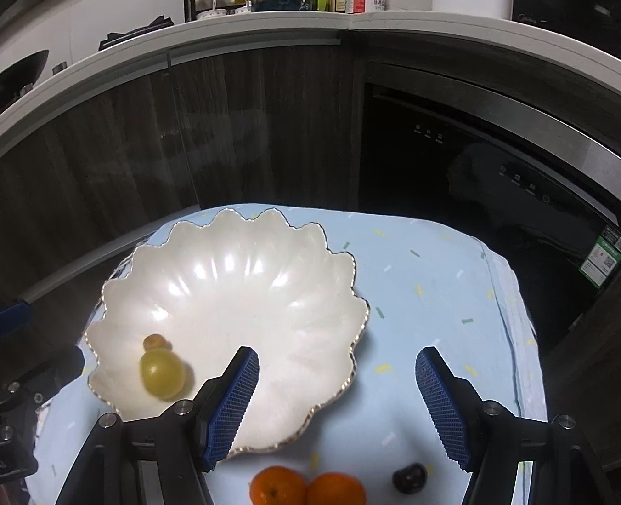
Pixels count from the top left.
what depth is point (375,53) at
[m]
It's roughly 0.474 meters from the lens.

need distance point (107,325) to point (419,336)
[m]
I'd say 0.335 meters.

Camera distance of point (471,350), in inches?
About 9.7 inches from the camera.

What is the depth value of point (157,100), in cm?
It's roughly 41.4 centimeters from the lens.

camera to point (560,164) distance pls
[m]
Point (560,164) sits about 0.253 meters away.

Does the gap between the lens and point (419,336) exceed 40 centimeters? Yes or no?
no

